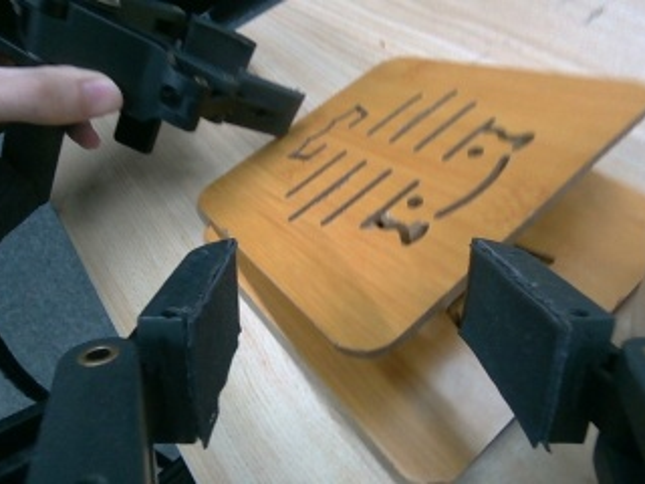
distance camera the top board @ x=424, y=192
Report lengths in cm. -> Its depth is about 15.6 cm.
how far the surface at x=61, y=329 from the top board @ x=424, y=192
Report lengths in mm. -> They're about 1007 mm apart.
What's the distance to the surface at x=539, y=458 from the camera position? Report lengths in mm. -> It's about 139 mm away.
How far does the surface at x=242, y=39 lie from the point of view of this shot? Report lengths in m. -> Depth: 0.251 m.
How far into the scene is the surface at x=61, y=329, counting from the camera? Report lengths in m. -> I'd estimate 0.935 m.
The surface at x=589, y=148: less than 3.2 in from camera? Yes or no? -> no
